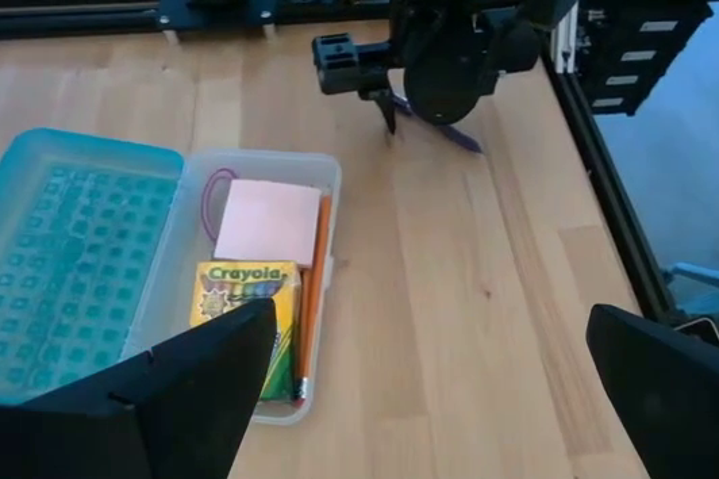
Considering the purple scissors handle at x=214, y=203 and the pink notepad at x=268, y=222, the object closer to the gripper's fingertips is the pink notepad.
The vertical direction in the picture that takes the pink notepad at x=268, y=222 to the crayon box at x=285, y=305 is down.
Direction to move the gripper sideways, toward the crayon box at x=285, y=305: left.
